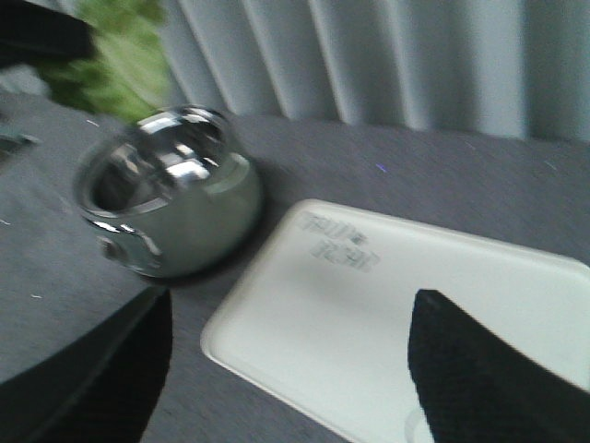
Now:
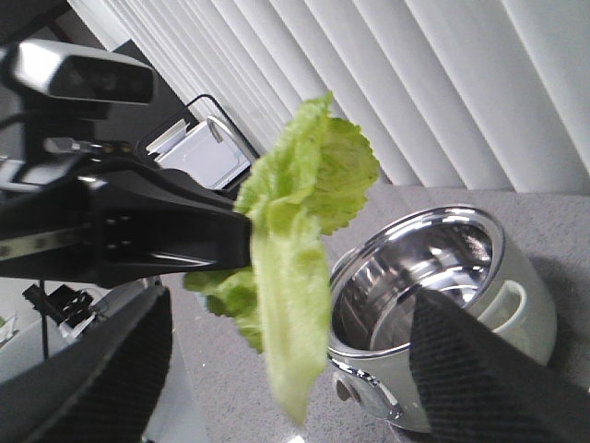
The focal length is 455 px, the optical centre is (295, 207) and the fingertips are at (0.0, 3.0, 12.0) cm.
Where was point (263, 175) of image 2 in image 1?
[98, 4]
